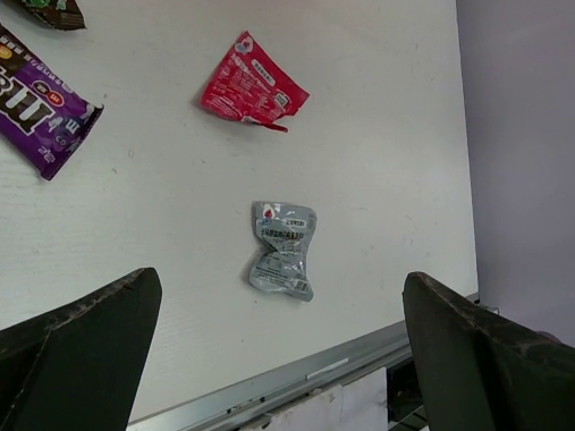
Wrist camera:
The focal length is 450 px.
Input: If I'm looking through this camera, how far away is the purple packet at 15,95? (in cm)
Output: 27.1 cm
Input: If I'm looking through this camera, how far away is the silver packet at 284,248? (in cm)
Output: 43.0 cm
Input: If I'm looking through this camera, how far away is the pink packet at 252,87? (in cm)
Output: 42.2 cm
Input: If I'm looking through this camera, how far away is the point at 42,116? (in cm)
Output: 28.2 cm
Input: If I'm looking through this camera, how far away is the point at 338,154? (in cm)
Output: 53.2 cm
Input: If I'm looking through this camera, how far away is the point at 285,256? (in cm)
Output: 42.8 cm
